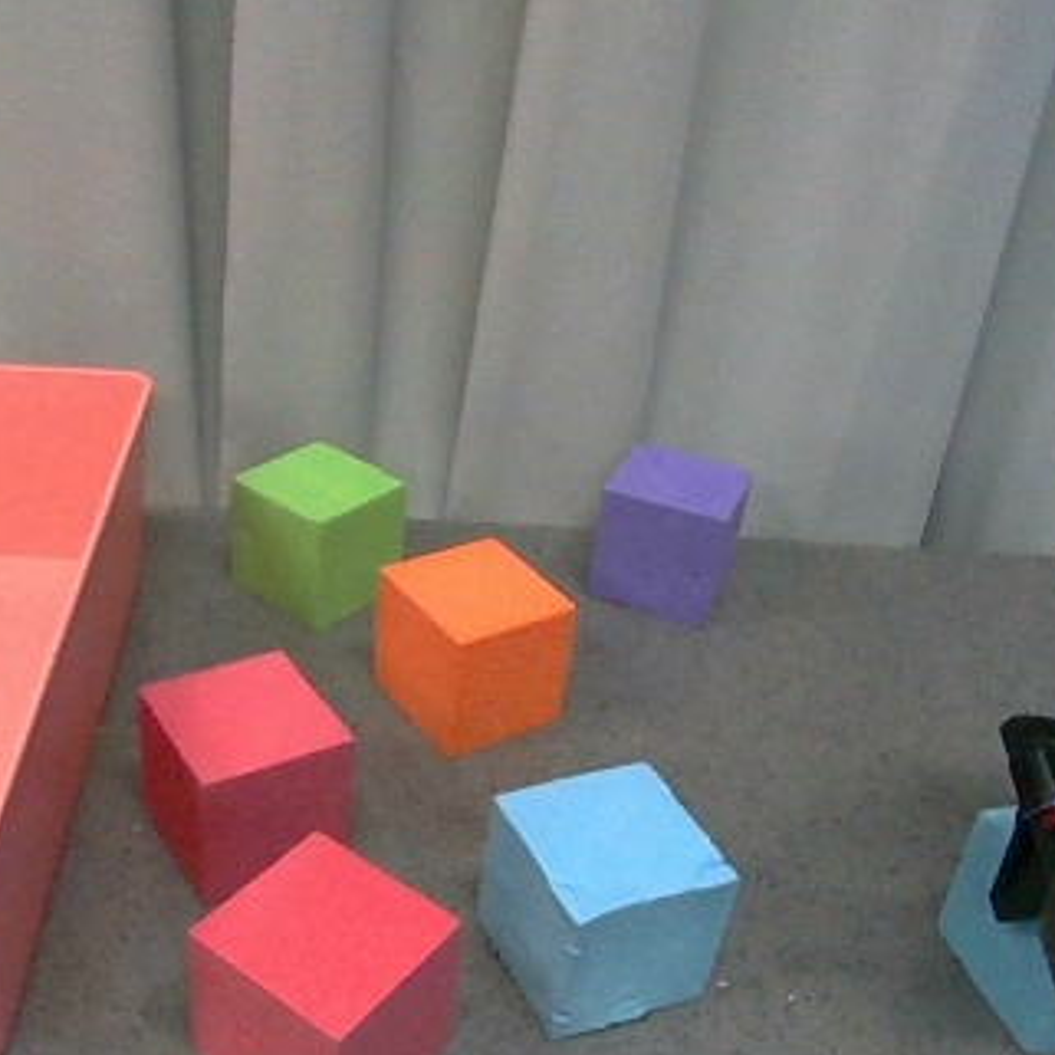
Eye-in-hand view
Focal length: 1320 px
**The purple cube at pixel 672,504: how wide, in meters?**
I'd put it at 0.064 meters.

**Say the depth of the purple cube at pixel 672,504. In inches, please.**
Approximately 24.6 inches.

